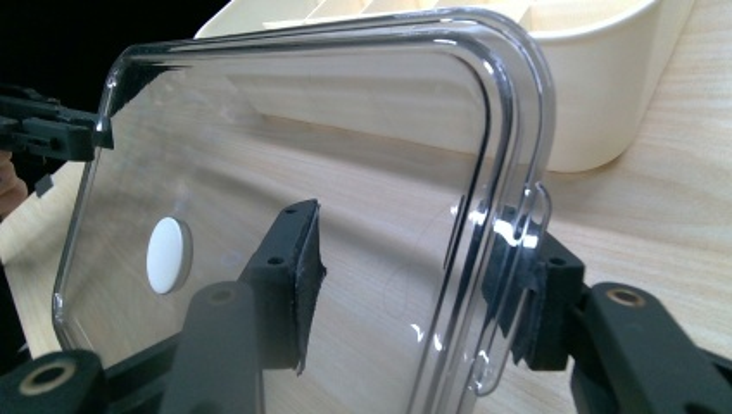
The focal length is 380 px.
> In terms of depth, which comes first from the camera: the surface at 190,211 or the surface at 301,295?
The surface at 301,295
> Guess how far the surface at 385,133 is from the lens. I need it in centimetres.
Approx. 23cm
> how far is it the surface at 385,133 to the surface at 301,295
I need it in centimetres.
Approx. 17cm
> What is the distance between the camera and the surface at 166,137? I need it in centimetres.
Approx. 39cm
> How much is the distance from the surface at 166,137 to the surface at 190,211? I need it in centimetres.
Approx. 15cm
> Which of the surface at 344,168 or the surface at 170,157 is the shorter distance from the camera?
The surface at 344,168
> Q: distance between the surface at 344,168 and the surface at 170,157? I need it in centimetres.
Approx. 21cm
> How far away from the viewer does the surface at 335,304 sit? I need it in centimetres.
Approx. 18cm
